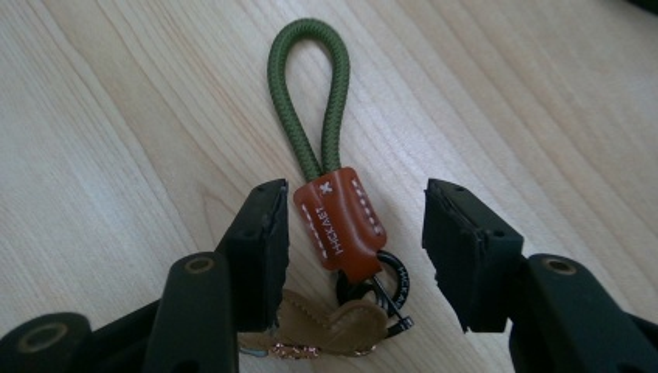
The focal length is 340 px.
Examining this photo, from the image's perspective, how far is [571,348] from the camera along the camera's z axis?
0.05m

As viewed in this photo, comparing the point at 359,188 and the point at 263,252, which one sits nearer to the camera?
the point at 263,252

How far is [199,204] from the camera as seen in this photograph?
0.14 meters

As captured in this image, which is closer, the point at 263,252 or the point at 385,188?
the point at 263,252

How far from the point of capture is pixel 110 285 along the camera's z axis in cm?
13.4

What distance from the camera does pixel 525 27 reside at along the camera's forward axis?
0.14 m

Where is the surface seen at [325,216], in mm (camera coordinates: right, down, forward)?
(-1, 11, 122)

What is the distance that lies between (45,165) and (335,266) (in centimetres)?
12.6

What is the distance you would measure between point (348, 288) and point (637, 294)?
0.11 m

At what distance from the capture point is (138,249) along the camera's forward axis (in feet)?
0.44

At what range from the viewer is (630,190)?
0.438 feet

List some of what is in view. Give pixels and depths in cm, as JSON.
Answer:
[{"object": "green-looped keychain", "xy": [311, 86], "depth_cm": 13.9}]

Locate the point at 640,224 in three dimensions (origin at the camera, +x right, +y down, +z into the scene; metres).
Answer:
(0.123, 0.015, 0.133)

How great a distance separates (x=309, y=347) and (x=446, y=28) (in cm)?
13.5

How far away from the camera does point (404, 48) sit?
13.9 cm

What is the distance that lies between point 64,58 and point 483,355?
20.9cm

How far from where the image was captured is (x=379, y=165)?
136 millimetres

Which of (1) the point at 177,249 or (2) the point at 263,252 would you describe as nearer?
(2) the point at 263,252
